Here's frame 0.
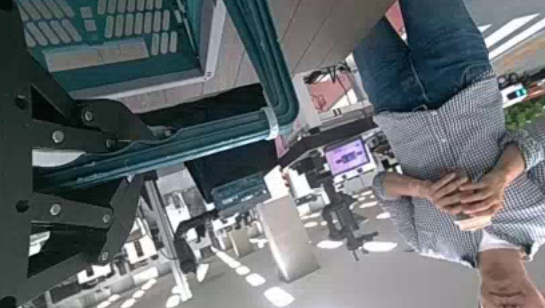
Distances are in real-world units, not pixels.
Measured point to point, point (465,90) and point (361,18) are 41.9 cm apart.
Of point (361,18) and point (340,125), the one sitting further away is point (340,125).
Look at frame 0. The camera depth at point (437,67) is 89.3 cm.
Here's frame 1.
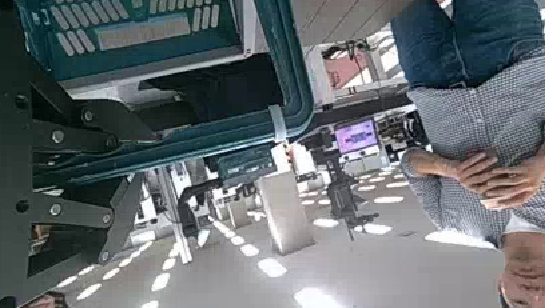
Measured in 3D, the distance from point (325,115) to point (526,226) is 135.6 cm.
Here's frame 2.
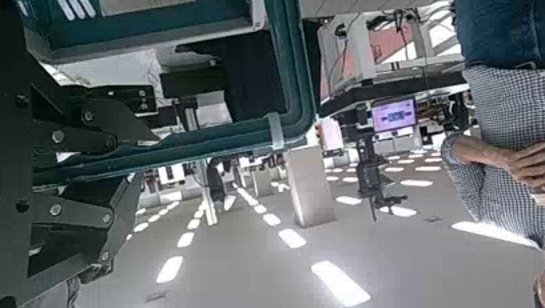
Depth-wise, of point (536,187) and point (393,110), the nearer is point (536,187).
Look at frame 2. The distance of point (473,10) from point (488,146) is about 41.5 cm.
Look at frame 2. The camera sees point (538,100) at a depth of 76.7 cm.
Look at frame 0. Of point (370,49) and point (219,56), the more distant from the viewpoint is point (370,49).
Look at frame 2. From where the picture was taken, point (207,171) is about 273.5 cm away.
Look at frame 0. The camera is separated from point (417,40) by 94.8 cm.
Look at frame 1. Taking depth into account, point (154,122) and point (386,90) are 199.9 cm apart.
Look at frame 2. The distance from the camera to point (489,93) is 86.0 cm.
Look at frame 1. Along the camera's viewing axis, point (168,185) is 275.1 cm out.
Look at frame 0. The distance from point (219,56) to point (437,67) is 68.4 cm.
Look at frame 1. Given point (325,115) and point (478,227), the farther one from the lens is point (325,115).
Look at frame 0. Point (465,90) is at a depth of 83.9 cm.
